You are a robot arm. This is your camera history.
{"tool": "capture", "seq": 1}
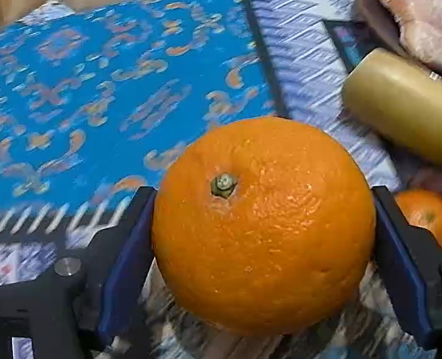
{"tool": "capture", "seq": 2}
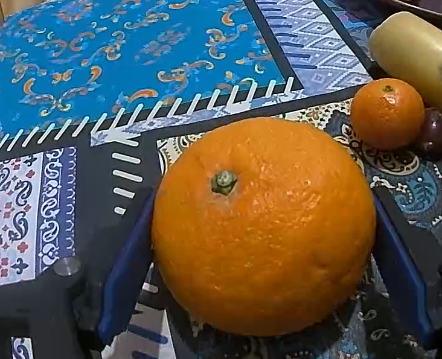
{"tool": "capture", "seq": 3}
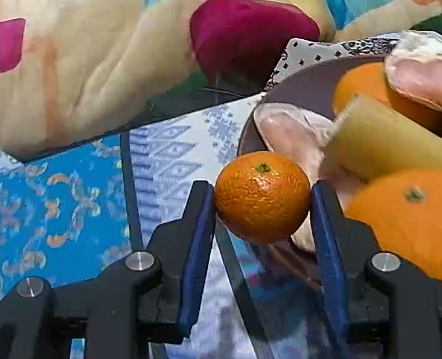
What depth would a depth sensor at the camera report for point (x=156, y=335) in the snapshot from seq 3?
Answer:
0.077 meters.
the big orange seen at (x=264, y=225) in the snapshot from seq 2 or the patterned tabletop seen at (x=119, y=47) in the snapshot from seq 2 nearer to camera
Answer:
The big orange.
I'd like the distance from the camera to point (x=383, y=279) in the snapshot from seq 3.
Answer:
0.074 meters.
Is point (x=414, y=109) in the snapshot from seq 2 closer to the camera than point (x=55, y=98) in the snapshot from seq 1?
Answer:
Yep.
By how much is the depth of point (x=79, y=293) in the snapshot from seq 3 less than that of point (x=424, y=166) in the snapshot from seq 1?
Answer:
0.077 meters.
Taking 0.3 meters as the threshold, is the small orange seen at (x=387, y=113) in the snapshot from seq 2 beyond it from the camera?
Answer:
Nope.
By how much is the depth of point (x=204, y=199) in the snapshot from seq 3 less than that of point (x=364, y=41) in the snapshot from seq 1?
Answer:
0.091 meters.
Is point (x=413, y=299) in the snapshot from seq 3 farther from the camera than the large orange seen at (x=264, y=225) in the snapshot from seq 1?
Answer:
Nope.
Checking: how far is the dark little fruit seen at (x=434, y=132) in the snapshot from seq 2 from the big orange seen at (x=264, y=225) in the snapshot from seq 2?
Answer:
0.106 meters.
